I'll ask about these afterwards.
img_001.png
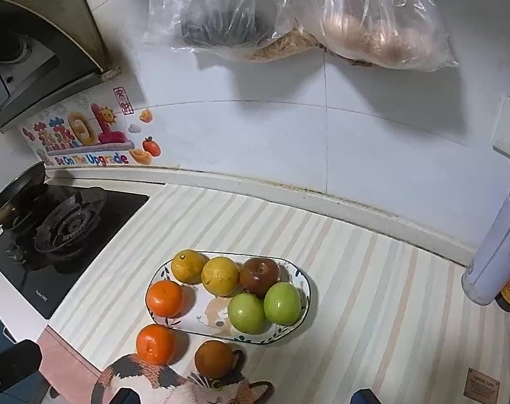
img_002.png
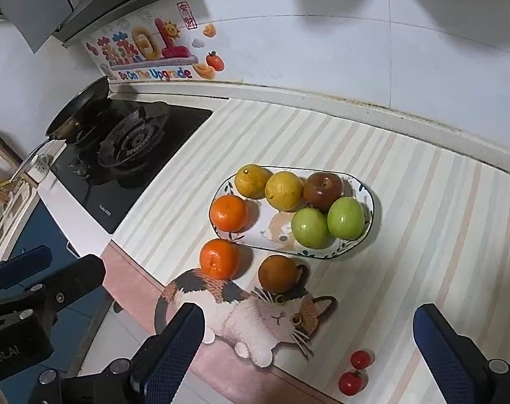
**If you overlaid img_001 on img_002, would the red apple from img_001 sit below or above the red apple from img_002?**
below

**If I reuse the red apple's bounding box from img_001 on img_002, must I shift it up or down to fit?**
up

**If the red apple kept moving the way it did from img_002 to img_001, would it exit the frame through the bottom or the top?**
the bottom

